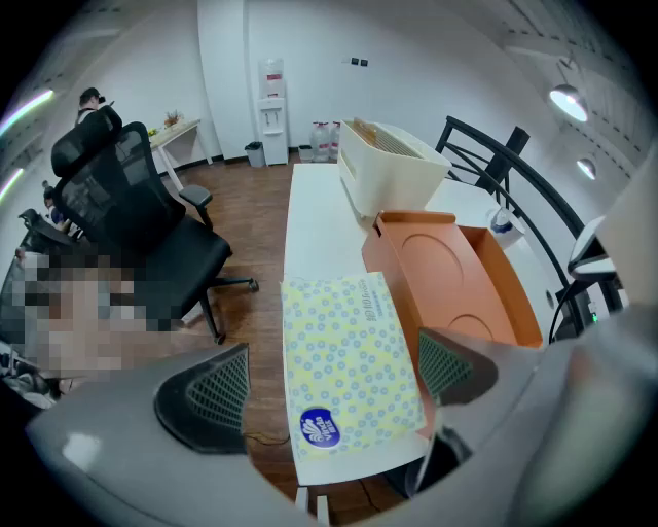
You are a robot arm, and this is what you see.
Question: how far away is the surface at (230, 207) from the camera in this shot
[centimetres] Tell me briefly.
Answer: The range from the camera to the surface at (230, 207) is 125.9 centimetres.

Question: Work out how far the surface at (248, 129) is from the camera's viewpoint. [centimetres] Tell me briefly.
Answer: From the viewpoint of this photo, the surface at (248, 129) is 147.8 centimetres away.

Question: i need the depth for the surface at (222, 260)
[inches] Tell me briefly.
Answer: The range from the camera to the surface at (222, 260) is 20.6 inches.

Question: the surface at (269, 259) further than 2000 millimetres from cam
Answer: No.

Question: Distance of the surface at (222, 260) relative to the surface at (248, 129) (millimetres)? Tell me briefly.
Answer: The distance separating the surface at (248, 129) and the surface at (222, 260) is roughly 2032 millimetres.

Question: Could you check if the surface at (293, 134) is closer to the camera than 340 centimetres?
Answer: Yes.

